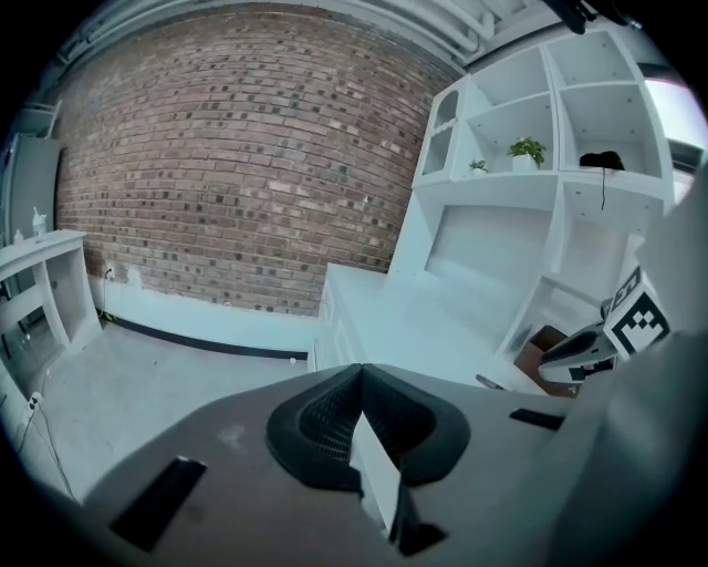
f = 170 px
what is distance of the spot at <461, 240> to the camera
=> roughly 82.3 cm
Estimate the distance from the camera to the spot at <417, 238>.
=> roughly 92.5 cm
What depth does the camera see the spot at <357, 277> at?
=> roughly 75.5 cm
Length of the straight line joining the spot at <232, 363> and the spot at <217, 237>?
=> roughly 79.6 cm
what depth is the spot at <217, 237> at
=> roughly 74.3 cm
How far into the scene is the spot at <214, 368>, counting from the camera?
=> roughly 80.2 cm
